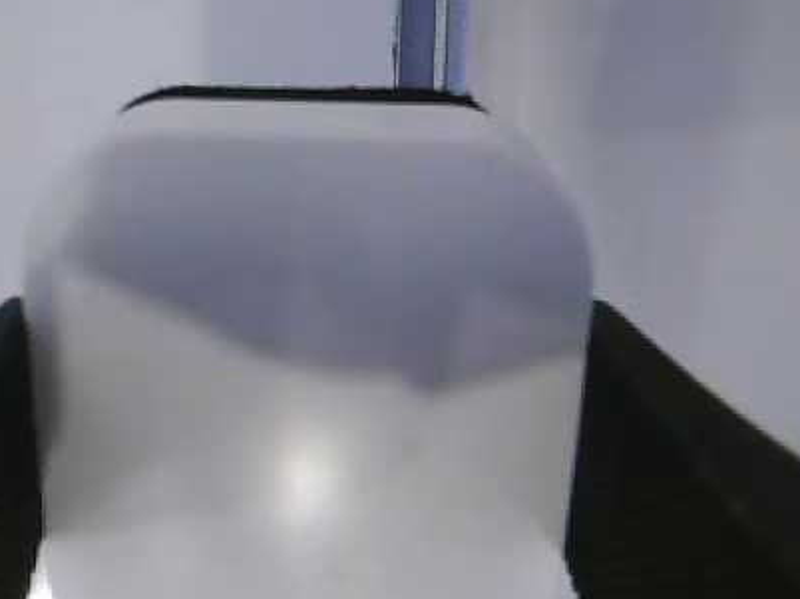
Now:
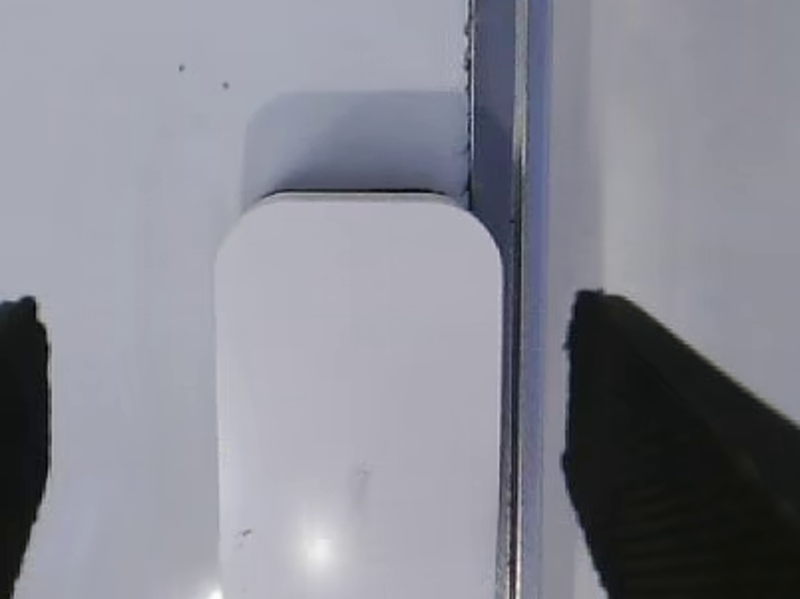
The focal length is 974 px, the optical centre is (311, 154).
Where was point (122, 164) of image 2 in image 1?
out of view
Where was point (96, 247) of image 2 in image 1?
[21, 0]
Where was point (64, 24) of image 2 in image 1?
out of view
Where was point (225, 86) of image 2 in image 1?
out of view
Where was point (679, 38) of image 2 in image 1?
out of view
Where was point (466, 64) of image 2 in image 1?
out of view
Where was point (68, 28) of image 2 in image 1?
out of view
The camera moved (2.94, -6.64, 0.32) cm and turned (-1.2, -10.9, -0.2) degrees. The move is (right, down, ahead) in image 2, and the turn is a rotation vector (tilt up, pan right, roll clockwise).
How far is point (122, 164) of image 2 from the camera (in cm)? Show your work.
Match in image 1: out of view, so can't triangulate
Depth by eye ~ 23.9 cm
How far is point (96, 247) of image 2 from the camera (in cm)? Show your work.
Match in image 1: (21, 0)
Lens distortion: small
Without the rotation = (21, 0) rotated by (1.2, 10.9, 0.2) degrees = (214, -16)
Parallax in y = -16 - 247 = -263 px
Pixels from centre = -16 - 154 = -170 px
Depth = (focal length * move down - pixels from centre * move ahead) / parallax = (974 * (-6.64) - (-170) * 0.32) / (-263) = (-6467.36 - (-54.4)) / (-263) = -6412.96 / (-263) = 24.4 cm
